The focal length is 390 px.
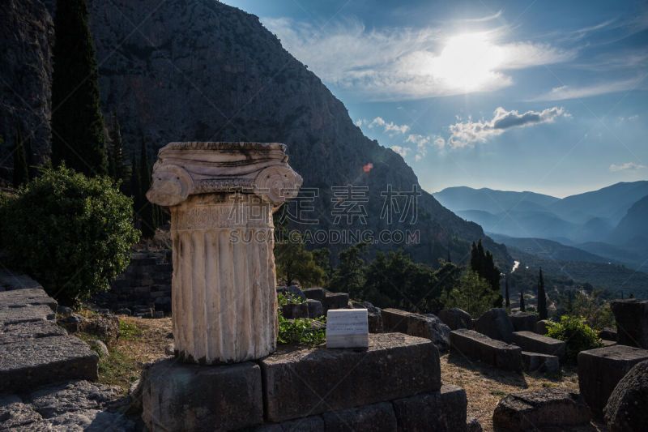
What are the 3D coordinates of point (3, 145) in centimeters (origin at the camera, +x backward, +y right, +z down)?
(-2892, -2360, -519)

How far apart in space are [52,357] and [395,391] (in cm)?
331

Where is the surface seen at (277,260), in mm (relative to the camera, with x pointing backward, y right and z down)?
(-26359, -3127, 2991)

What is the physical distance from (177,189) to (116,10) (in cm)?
8326

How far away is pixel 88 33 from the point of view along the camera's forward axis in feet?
60.4

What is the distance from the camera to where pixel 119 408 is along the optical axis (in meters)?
3.52

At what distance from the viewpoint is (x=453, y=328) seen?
1166 cm

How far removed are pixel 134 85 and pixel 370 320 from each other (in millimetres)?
72840

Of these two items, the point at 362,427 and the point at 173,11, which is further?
the point at 173,11

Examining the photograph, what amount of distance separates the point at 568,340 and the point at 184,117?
75.1 meters

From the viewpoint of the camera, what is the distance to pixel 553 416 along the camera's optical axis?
5.23 metres

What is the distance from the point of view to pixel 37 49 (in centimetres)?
3312

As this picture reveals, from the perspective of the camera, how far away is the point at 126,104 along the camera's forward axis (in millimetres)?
67062

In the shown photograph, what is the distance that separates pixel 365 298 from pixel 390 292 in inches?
88.6

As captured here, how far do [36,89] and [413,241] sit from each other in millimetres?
59695

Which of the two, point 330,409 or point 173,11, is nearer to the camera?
point 330,409

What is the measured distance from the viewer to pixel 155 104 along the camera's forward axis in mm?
70375

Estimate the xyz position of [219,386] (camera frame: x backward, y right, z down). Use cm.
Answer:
(-302, -80, 131)

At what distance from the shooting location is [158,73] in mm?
72125

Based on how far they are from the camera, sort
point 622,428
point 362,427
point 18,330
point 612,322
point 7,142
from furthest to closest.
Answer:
1. point 7,142
2. point 612,322
3. point 18,330
4. point 362,427
5. point 622,428

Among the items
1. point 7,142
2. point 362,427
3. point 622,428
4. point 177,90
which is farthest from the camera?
point 177,90

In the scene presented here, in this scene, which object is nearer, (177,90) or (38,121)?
(38,121)

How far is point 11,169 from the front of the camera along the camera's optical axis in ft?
88.9
